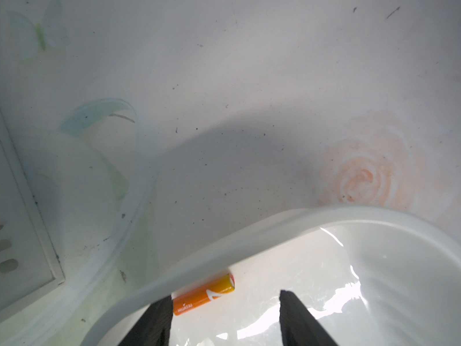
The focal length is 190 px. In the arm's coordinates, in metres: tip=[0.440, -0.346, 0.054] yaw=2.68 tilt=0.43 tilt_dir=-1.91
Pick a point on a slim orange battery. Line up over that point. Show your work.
Slim orange battery: pixel (211, 291)
Where the gripper would land: (228, 262)
Offset right in the picture: about -0.011 m
Offset up in the picture: about -0.017 m
Picture right, in the arm's axes = (cos(yaw), sin(yaw)) = (cos(2.68), sin(2.68)) = (-0.895, 0.445)
Picture up, in the arm's axes = (-sin(yaw), cos(yaw)) = (-0.445, -0.895)
Move = offset right * picture right + offset up * picture up = -0.011 * (-0.895, 0.445) + (-0.017) * (-0.445, -0.895) = (0.017, 0.010) m
Goal = tip + move = (0.440, -0.346) + (0.017, 0.010) = (0.457, -0.336) m
Distance to move = sqrt(0.017^2 + 0.010^2) = 0.01972 m
Lined up already (within 0.02 m)? 0.01972 < 0.02, so yes
